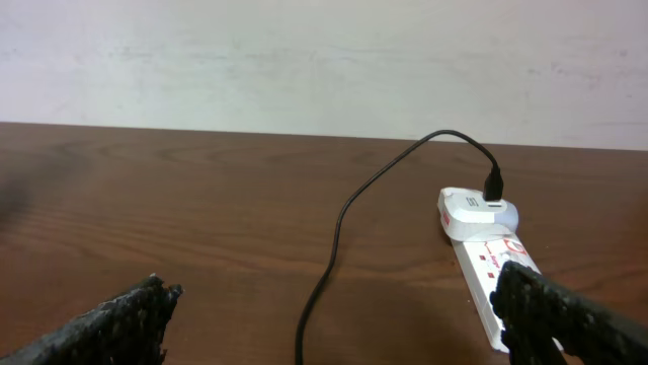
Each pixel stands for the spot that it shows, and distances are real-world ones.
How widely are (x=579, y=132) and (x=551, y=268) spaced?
374 mm

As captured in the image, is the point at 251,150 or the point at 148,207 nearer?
the point at 148,207

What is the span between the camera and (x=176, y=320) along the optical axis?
0.283 meters

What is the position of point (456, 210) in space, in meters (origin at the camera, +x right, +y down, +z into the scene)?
(0.136, 0.029, 0.329)

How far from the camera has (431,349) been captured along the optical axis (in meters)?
0.261

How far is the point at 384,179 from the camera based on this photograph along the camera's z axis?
490mm

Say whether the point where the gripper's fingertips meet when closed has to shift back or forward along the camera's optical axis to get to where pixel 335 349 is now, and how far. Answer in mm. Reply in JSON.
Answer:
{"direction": "forward", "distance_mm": 166}

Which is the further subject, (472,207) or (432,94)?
(432,94)

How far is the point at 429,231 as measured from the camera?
0.387m

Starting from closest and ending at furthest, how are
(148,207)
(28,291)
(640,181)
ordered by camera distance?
(28,291) < (148,207) < (640,181)

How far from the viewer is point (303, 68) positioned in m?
0.569

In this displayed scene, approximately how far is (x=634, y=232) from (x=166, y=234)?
553 mm

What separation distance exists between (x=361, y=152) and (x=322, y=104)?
0.380 feet

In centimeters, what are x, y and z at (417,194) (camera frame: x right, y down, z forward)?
(13.4, 1.8, 45.4)

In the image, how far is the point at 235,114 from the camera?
625mm

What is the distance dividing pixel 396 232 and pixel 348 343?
15.4cm

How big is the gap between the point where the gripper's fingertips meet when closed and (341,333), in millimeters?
202

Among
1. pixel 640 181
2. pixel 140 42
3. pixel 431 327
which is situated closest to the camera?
pixel 431 327

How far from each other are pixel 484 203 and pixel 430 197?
0.381ft

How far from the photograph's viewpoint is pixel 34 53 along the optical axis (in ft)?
2.005

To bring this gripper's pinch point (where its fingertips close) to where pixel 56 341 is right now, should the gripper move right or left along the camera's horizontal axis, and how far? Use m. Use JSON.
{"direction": "left", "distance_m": 0.051}

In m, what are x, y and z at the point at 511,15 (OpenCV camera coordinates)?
(0.293, -0.254, 0.499)

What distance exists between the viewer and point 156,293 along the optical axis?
94mm

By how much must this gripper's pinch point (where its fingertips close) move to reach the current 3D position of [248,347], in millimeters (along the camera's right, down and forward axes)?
(-58, 98, 168)

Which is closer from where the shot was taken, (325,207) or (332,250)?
(332,250)

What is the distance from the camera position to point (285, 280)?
12.67 inches

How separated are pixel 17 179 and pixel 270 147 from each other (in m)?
0.384
